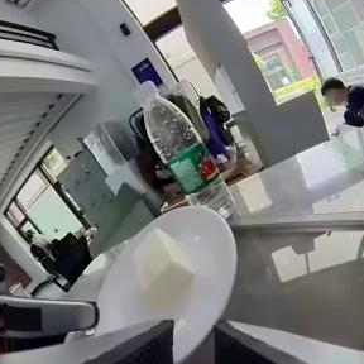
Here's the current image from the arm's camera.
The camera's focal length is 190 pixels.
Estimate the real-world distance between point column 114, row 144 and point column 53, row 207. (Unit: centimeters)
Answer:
274.3cm
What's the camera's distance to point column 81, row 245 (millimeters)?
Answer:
1994mm
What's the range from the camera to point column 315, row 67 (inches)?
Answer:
113.8in
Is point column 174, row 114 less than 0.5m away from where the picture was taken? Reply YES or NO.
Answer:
YES
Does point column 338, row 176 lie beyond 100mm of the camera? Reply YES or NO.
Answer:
YES
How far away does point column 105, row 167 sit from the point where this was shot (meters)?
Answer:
2.834m
